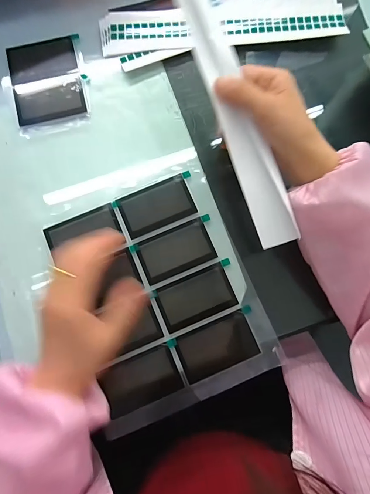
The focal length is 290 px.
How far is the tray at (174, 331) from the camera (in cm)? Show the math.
Opposite edges: (116, 198), (200, 402)
Real span ≈ 24.6 cm
Apparent span = √((200 − 116)² + (402 − 198)²) = 221 px
Depth = focal length × real span / apparent span = 290 × 24.6 / 221 = 32.3 cm
